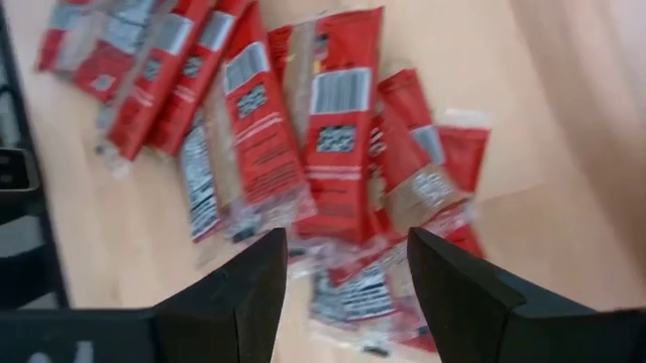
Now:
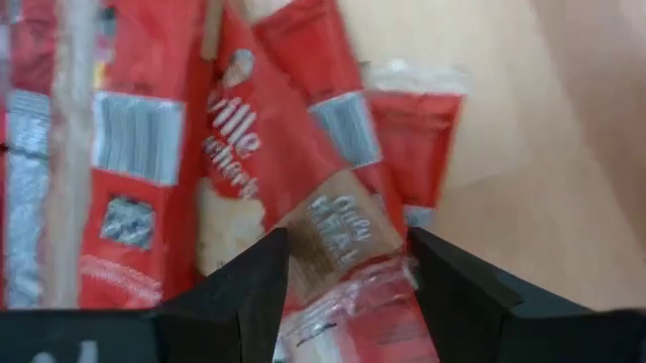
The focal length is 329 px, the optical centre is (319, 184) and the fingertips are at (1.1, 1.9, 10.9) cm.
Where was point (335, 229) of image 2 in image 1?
[429, 190]
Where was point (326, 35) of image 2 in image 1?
[415, 95]
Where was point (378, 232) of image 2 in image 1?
[454, 190]
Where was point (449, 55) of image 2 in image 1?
[481, 107]
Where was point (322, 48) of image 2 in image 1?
[413, 101]
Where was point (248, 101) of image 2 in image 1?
[378, 126]
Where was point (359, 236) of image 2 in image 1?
[444, 192]
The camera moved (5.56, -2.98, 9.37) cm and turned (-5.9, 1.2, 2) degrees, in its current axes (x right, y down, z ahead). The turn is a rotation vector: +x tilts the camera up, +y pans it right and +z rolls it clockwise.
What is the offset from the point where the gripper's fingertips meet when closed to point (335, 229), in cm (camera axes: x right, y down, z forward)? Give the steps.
In image 1: (429, 190)
Lens distortion: small
With the camera's turn undone = (429, 190) rotated by (5.9, -1.2, -2) degrees = (421, 152)
Shift in x = 421 - 335 = 86 px
Pixels from centre = 421 - 319 = 102 px
Depth = (focal length * move right - pixels from centre * move ahead) / shift = (329 * 5.56 - 102 * 9.37) / 86 = (1829.24 - 955.74) / 86 = 873.5 / 86 = 10.2 cm
Right of the camera = (x - centre x) * depth / focal length = (335 - 319) * 10.2 / 329 = 0.5 cm
Down from the camera = (y - centre y) * depth / focal length = (229 - 184) * 10.2 / 329 = 1.4 cm
From the fingertips = (right, down, depth) - fingertips = (0.5, 1.4, 10.2) - (1.1, 1.9, 10.9) = (-0.6, -0.5, -0.7) cm
Between the fingers? yes
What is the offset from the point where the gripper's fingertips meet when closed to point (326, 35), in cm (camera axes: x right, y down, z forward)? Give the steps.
In image 1: (415, 95)
Lens distortion: small
With the camera's turn undone = (415, 95) rotated by (5.9, -1.2, -2) degrees = (407, 55)
Shift in x = 407 - 326 = 81 px
Pixels from centre = 407 - 319 = 88 px
Depth = (focal length * move right - pixels from centre * move ahead) / shift = (329 * 5.56 - 88 * 9.37) / 81 = (1829.24 - 824.56) / 81 = 1004.68 / 81 = 12.4 cm
Right of the camera = (x - centre x) * depth / focal length = (326 - 319) * 12.4 / 329 = 0.3 cm
Down from the camera = (y - centre y) * depth / focal length = (35 - 184) * 12.4 / 329 = -5.6 cm
From the fingertips = (right, down, depth) - fingertips = (0.3, -5.6, 12.4) - (1.1, 1.9, 10.9) = (-0.8, -7.5, 1.5) cm
Between the fingers? no
